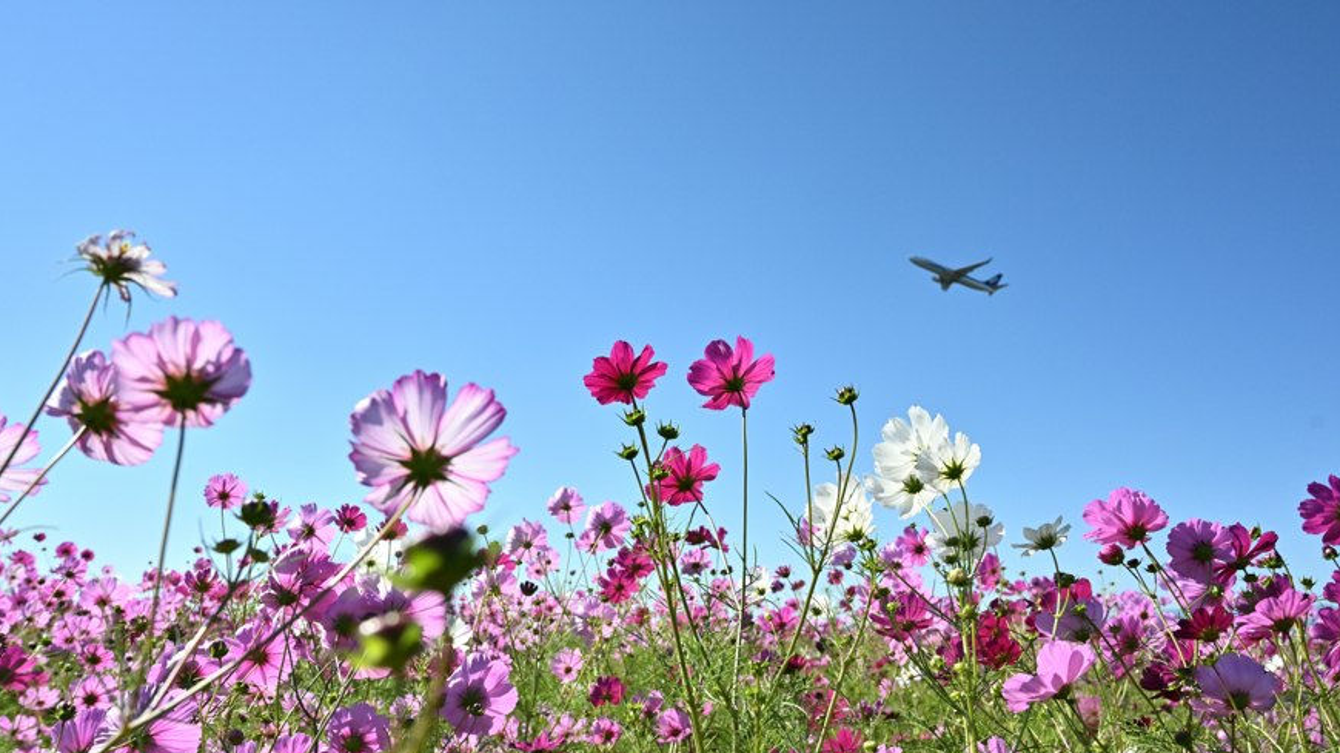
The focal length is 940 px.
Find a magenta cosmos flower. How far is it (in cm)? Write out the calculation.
Pixel: (428, 448)
Endpoints: (350, 427), (505, 468)
Size in pixels = sqrt((505 - 350)**2 + (468 - 427)**2) = 160 px
Actual size ~ 7.2 cm
Depth = focal length * actual size / size in pixels = 940 * 7.2 / 160 = 42.3 cm
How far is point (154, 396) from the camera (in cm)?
41.7
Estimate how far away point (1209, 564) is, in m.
0.526
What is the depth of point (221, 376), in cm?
41.6
